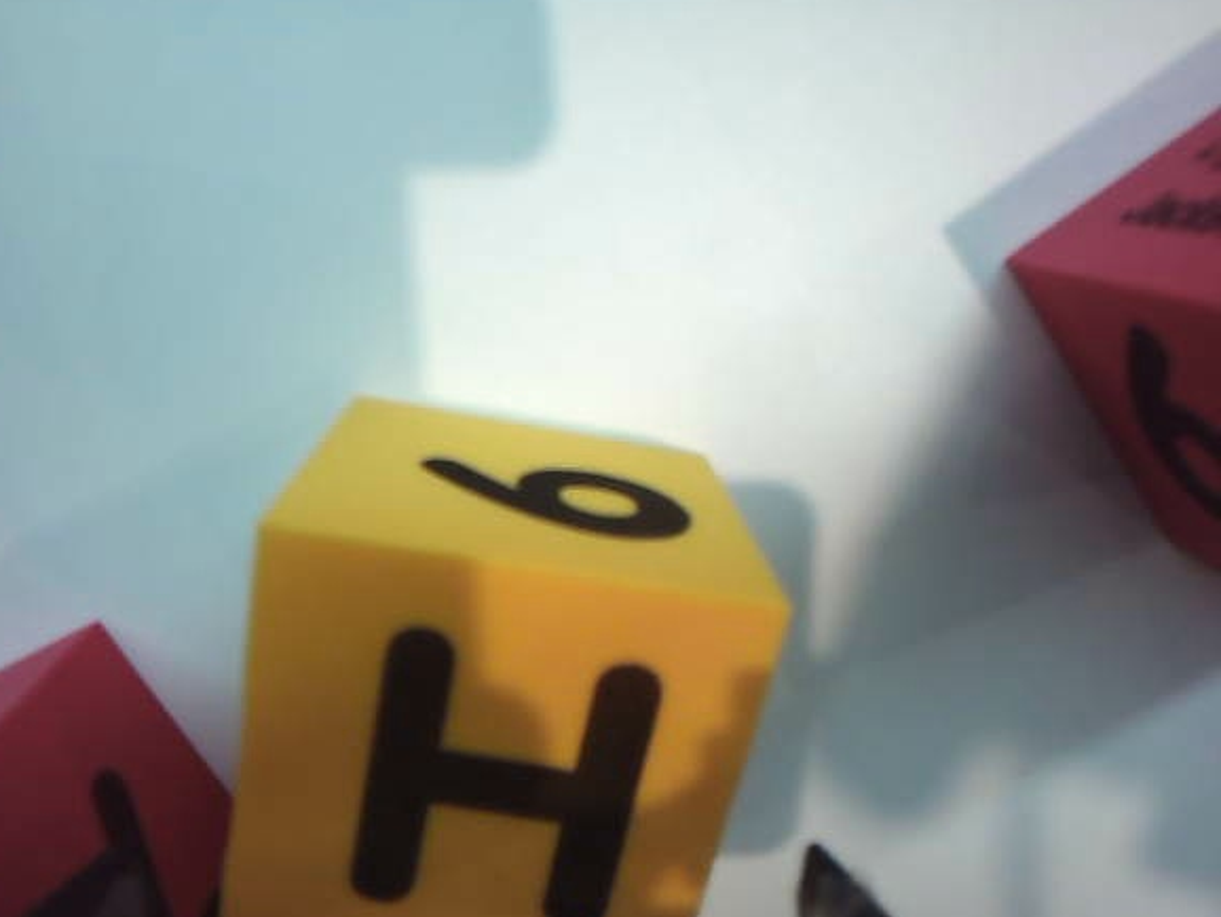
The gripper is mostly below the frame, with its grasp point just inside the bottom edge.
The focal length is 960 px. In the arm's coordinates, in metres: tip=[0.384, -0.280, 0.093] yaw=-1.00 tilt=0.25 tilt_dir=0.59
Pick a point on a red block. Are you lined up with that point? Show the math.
Red block: at (1120, 279)
Where the gripper would land: (471, 863)
Error right in the image ~ 0.067 m
Error up in the image ~ 0.058 m
Image right, in the arm's axes = (cos(yaw), sin(yaw)) = (cos(-1.00), sin(-1.00)) = (0.540, -0.841)
Image up, in the arm's axes = (-sin(yaw), cos(yaw)) = (0.841, 0.540)
Move = error right * image right + error up * image up = 0.067 * (0.540, -0.841) + 0.058 * (0.841, 0.540) = (0.085, -0.025) m
Goal = tip + move = (0.384, -0.280) + (0.085, -0.025) = (0.469, -0.305) m
Distance to move = sqrt(0.085**2 + (-0.025)**2) = 0.089 m
Lined up (within 0.02 m)? 0.089 >= 0.02, so no
